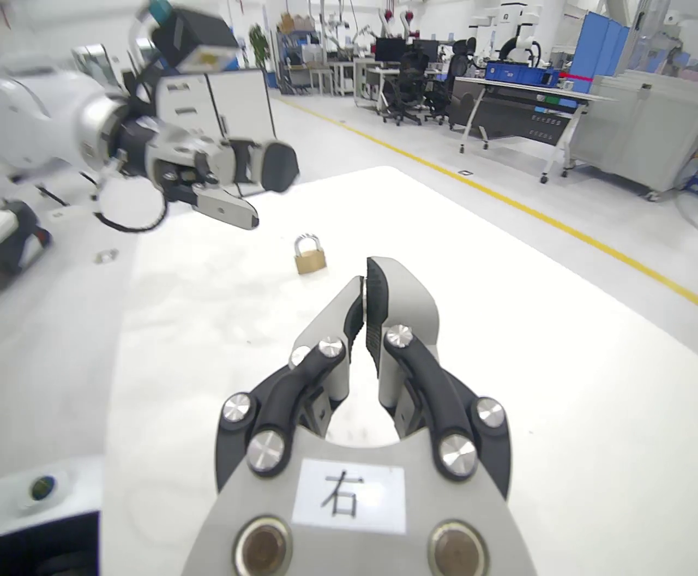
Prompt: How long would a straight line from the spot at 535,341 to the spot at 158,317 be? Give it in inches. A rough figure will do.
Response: 19 inches.

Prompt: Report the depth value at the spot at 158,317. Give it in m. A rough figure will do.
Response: 0.35 meters.

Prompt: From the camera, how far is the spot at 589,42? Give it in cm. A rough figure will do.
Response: 331 centimeters.

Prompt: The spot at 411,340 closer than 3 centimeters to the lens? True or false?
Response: False.

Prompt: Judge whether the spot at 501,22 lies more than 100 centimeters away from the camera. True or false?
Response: True.

